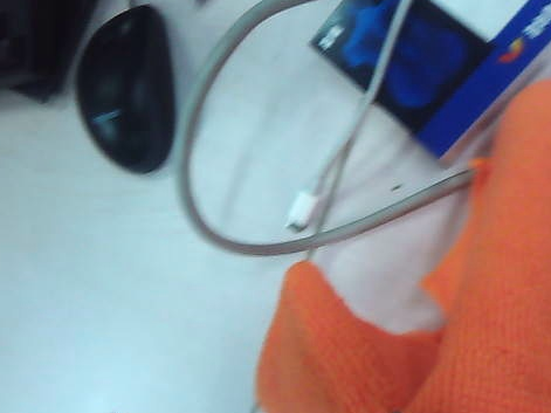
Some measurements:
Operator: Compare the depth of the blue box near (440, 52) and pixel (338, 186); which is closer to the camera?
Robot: the blue box near (440, 52)
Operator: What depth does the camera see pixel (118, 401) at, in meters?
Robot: roughly 0.345 meters
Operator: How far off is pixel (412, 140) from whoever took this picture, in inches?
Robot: roughly 10.7 inches
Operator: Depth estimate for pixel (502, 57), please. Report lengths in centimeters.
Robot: roughly 23.3 centimeters
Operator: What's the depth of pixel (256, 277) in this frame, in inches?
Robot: roughly 12.1 inches
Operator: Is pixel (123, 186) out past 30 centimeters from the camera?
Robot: yes
